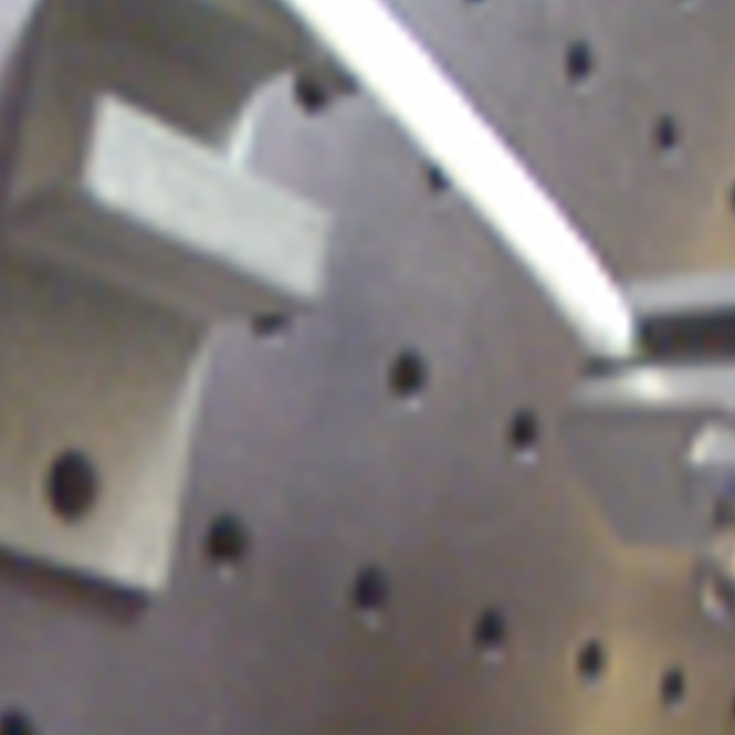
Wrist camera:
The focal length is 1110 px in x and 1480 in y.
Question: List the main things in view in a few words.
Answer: perforated metal surface, metal bracket, white strip, grey metal fixture

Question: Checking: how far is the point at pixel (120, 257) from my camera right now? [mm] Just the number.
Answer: 120

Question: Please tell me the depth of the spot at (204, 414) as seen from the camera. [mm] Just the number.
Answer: 142

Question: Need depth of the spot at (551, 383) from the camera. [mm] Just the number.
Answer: 179

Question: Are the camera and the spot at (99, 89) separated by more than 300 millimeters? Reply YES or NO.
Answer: NO

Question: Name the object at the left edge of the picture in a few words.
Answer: a grey metal bracket with a hole

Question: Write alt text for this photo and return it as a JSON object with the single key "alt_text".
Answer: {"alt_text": "Blurry close-up of a grey metal surface dotted with holes, with metal pieces at the left and right and a bright white strip running diagonally at the top."}

